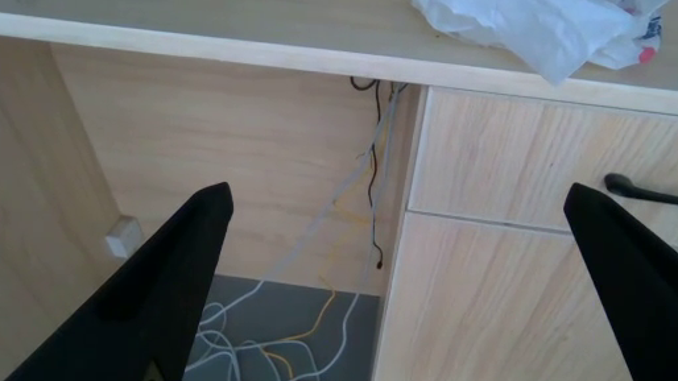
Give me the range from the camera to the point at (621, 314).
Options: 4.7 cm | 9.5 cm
9.5 cm
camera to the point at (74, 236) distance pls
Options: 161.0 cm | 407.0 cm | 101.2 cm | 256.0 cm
101.2 cm
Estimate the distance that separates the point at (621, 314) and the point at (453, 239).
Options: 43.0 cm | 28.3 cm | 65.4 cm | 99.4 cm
28.3 cm
